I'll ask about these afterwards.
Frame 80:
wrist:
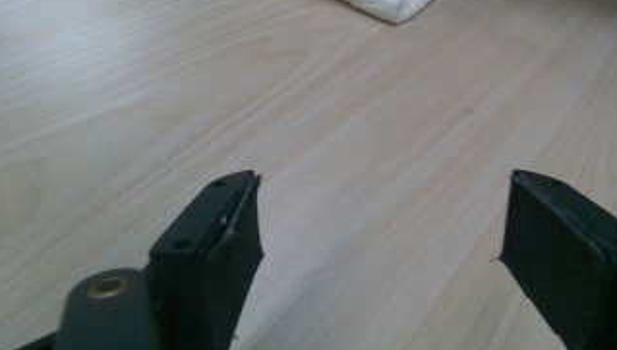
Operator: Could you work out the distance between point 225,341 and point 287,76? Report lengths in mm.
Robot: 164 mm.
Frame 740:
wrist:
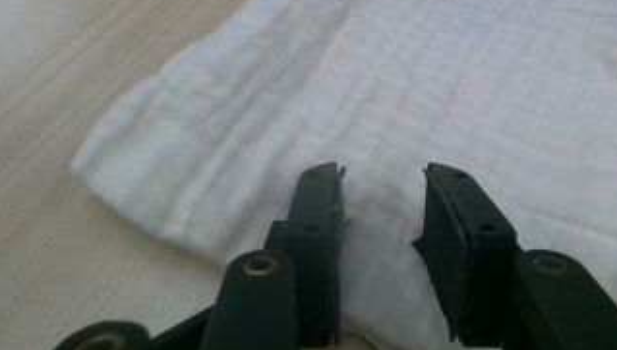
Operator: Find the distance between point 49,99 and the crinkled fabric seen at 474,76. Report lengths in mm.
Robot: 136 mm.
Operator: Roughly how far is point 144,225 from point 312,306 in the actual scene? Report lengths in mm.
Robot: 61 mm.
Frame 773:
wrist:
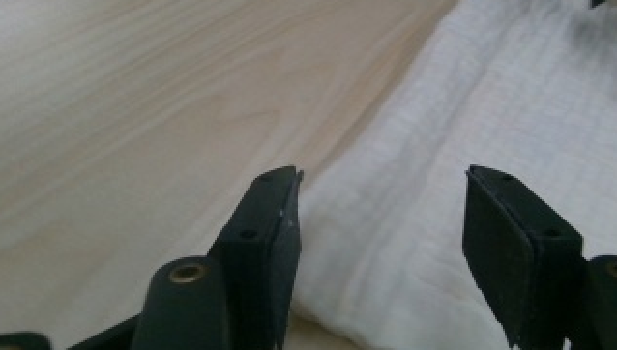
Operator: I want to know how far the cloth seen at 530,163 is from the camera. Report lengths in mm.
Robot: 185 mm.
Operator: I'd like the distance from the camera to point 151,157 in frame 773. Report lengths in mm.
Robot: 154 mm.
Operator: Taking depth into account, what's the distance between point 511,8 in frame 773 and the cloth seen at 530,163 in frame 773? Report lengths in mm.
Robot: 109 mm.
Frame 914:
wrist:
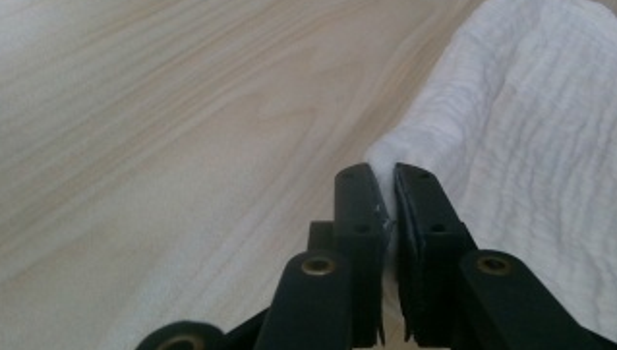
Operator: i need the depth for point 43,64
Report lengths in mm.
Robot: 164 mm.
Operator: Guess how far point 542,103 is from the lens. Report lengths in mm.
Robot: 205 mm.
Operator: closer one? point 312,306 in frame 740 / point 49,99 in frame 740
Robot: Point 312,306 in frame 740.
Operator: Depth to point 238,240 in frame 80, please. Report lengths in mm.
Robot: 83 mm.
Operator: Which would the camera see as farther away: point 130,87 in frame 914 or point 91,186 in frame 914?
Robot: Point 130,87 in frame 914.
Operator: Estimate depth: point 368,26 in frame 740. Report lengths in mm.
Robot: 152 mm.
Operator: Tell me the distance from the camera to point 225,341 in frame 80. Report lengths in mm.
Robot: 76 mm.
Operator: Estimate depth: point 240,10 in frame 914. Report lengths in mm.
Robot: 203 mm.
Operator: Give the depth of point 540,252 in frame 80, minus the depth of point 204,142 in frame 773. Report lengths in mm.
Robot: -80 mm.
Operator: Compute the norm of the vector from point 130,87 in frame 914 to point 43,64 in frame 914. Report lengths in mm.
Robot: 32 mm.
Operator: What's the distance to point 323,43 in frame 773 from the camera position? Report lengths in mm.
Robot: 202 mm.
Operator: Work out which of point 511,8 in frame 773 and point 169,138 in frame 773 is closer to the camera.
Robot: Point 169,138 in frame 773.
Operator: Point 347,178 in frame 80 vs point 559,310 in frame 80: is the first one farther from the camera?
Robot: Yes.
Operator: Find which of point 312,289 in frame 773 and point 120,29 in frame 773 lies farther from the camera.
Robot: Point 120,29 in frame 773.
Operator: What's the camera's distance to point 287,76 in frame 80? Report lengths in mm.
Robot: 219 mm.
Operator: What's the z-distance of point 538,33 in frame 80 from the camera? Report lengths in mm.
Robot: 280 mm.
